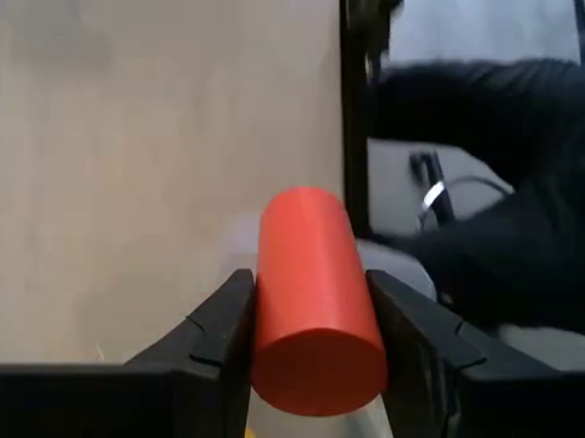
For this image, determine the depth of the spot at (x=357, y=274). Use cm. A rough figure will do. 9cm
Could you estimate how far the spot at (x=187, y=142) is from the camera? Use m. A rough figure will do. 0.29m
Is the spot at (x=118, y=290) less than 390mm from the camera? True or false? true
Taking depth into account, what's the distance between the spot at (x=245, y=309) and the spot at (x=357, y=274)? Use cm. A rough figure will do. 3cm
